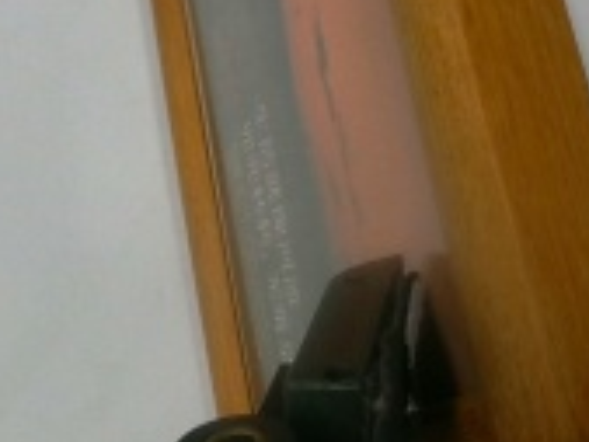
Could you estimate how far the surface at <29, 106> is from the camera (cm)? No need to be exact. About 22 cm from the camera.
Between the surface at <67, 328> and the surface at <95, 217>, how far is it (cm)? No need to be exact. The distance is about 3 cm.
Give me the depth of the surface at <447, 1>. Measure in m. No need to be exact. It's roughly 0.09 m from the lens.
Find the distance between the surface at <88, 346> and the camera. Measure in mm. It's 200 mm away.
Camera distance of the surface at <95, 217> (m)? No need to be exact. About 0.21 m from the camera.
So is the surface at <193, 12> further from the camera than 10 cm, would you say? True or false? True
